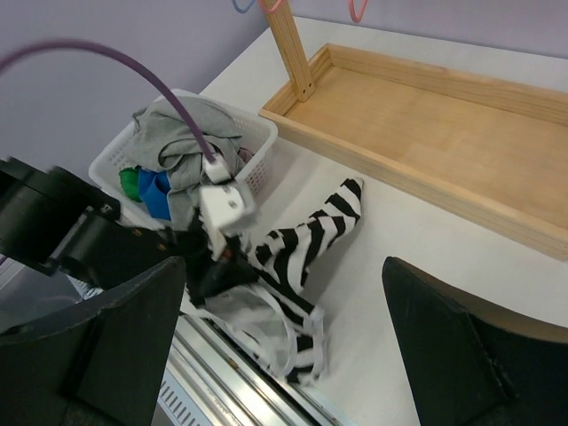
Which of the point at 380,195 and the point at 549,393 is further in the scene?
the point at 380,195

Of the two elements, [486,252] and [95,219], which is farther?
[486,252]

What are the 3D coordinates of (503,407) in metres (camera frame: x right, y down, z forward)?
(0.043, 0.038, 0.068)

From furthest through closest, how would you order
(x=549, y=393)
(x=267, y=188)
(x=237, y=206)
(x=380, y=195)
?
(x=267, y=188), (x=380, y=195), (x=237, y=206), (x=549, y=393)

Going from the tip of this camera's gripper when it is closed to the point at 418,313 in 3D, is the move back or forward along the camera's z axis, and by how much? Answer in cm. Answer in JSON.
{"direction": "back", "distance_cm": 4.0}

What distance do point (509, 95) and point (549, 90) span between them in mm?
53

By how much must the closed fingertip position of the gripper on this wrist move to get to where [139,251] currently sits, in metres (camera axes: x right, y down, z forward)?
(-0.117, 0.009, 0.130)

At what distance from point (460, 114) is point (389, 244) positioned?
28.3cm

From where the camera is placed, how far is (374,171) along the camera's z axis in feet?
1.919

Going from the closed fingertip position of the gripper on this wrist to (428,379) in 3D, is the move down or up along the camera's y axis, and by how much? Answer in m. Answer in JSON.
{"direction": "down", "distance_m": 0.029}

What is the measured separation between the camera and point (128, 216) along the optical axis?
602 millimetres

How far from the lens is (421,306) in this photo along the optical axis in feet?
0.350

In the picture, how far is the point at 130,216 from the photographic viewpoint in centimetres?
60.2

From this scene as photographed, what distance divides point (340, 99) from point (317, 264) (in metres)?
0.371

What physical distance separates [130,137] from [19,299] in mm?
415

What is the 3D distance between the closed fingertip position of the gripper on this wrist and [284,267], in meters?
0.314

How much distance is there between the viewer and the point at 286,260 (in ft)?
1.525

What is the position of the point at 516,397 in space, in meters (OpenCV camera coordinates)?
(0.042, 0.033, 0.064)

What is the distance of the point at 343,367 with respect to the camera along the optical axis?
46.5 centimetres

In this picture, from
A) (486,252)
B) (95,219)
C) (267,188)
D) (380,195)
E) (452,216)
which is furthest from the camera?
(267,188)

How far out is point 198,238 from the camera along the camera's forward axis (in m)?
0.359

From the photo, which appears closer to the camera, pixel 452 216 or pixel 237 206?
pixel 237 206

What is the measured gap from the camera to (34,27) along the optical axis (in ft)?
2.119

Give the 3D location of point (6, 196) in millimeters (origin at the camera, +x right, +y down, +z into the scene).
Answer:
(-220, -16, 269)

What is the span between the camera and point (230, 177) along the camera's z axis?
1.093 ft

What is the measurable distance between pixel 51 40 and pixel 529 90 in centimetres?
87.8

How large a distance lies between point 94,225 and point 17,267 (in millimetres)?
709
